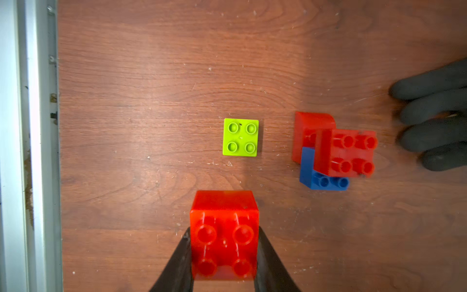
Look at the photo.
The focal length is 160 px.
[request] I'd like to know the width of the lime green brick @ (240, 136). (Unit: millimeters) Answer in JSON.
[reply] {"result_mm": 32}
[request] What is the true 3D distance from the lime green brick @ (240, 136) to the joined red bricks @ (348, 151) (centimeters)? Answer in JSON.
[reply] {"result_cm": 8.2}
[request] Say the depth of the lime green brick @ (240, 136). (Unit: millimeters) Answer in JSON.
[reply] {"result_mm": 151}
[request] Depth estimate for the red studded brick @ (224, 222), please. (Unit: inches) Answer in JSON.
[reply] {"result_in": 2.9}
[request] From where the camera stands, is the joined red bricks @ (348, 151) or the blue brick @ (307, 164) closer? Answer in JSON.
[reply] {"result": "joined red bricks"}
